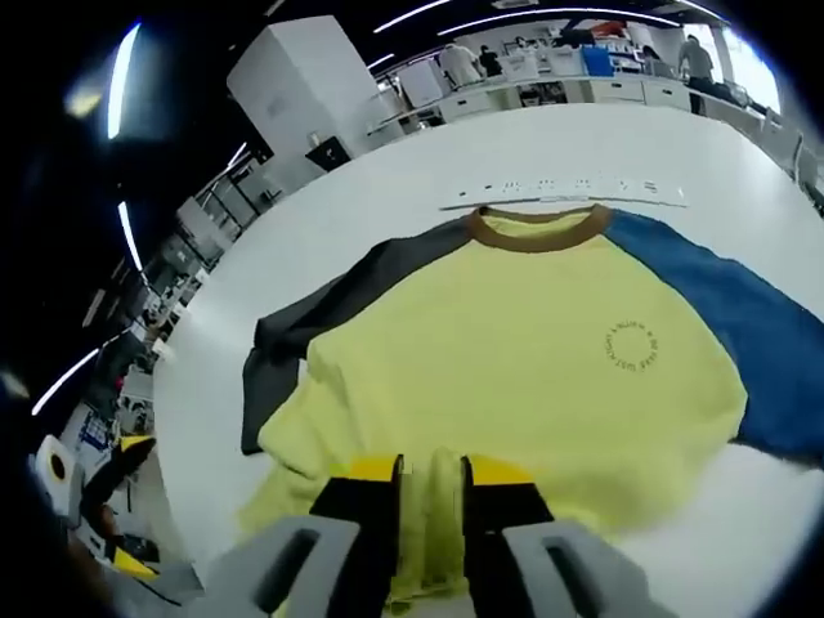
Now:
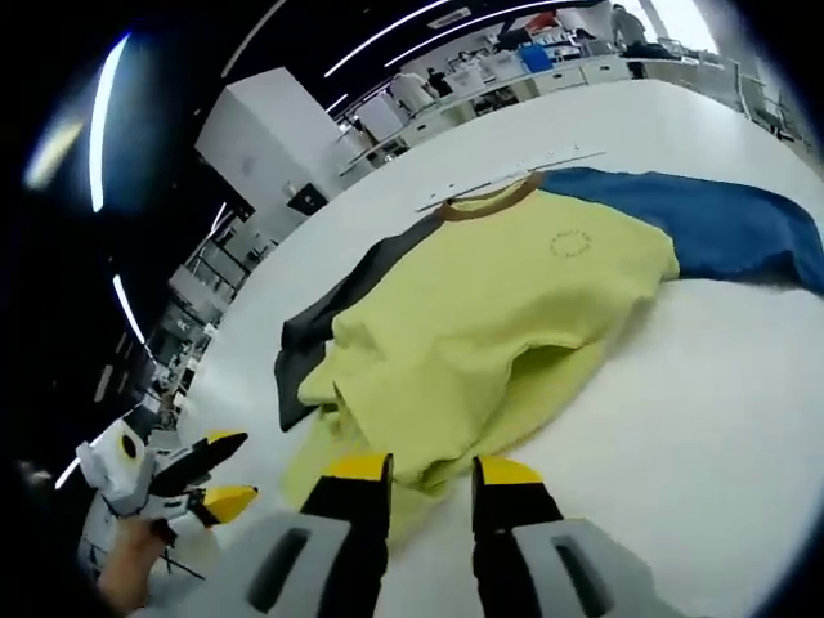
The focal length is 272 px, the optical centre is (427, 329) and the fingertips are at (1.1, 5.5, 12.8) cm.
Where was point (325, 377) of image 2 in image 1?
[289, 422]
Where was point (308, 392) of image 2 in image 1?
[267, 440]
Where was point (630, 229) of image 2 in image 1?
[702, 346]
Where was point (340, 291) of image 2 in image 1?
[329, 296]
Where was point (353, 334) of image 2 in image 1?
[328, 373]
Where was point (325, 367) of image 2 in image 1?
[292, 405]
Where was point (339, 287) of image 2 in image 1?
[328, 289]
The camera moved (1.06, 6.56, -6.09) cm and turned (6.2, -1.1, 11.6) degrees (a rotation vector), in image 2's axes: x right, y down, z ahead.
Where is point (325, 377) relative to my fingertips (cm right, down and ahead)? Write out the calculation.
Match in image 1: (289, 422)
Lens distortion: too large to triangulate
Depth by eye ~ 23.6 cm
Right of the camera ~ -9.4 cm
Down from the camera ~ 4.5 cm
Offset = (right, down, depth) - fingertips = (-9.4, 4.5, 23.6) - (1.1, 5.5, 12.8) = (-10.5, -1.0, 10.8) cm
Between the fingers? no
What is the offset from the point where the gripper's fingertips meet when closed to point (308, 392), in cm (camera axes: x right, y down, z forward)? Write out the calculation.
Match in image 1: (267, 440)
Lens distortion: too large to triangulate
Depth by eye ~ 22.3 cm
Right of the camera ~ -10.7 cm
Down from the camera ~ 5.6 cm
Offset = (right, down, depth) - fingertips = (-10.7, 5.6, 22.3) - (1.1, 5.5, 12.8) = (-11.8, 0.1, 9.5) cm
Between the fingers? no
